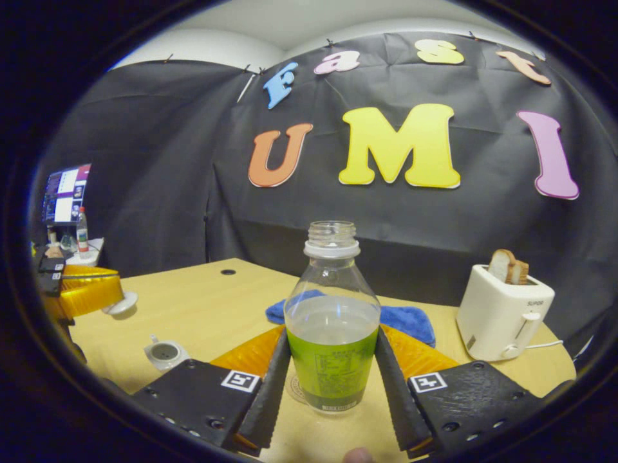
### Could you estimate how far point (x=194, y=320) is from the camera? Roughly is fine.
36 centimeters

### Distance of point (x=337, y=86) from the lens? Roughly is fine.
65 centimeters

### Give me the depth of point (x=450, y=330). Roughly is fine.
32 centimeters

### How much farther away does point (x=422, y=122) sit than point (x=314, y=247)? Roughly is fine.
35 centimeters

